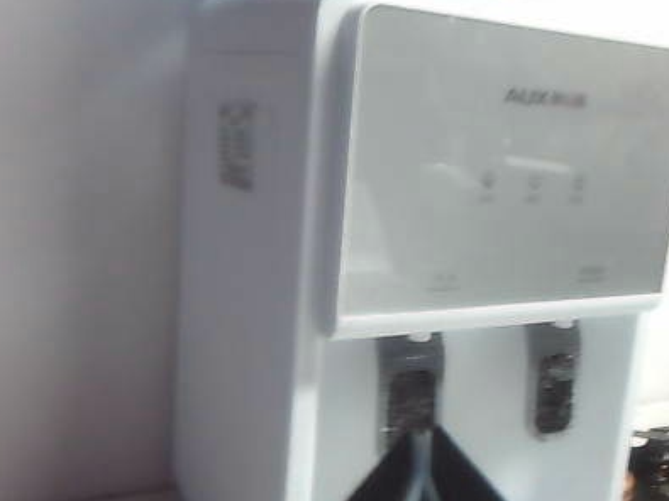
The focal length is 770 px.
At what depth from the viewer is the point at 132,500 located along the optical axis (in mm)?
629

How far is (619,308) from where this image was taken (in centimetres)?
45.4

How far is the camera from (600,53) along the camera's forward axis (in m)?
0.41

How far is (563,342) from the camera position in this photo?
0.47m

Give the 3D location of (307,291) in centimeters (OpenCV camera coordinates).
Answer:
(-1.3, 2.1, 38.3)

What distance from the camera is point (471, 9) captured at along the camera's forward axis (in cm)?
38.0

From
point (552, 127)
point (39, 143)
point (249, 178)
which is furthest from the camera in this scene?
point (39, 143)

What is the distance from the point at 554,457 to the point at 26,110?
1.446 ft

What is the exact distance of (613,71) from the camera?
1.379 feet

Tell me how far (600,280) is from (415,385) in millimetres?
128

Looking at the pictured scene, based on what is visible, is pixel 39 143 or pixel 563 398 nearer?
pixel 563 398

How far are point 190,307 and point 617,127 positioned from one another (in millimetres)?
329

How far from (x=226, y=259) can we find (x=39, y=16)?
21.4cm

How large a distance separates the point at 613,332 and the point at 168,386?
349 mm

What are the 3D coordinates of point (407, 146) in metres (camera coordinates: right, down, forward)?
(0.036, -0.052, 0.378)

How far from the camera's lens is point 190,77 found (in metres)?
0.57

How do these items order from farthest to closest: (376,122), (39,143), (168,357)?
(168,357) → (39,143) → (376,122)

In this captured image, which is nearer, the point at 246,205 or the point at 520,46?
the point at 520,46

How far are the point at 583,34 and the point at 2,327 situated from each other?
44.5 cm

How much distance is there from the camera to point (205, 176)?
0.54 meters

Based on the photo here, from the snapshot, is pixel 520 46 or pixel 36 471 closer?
pixel 520 46

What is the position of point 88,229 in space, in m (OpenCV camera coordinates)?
(-0.178, -0.015, 0.587)

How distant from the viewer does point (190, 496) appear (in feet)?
1.95
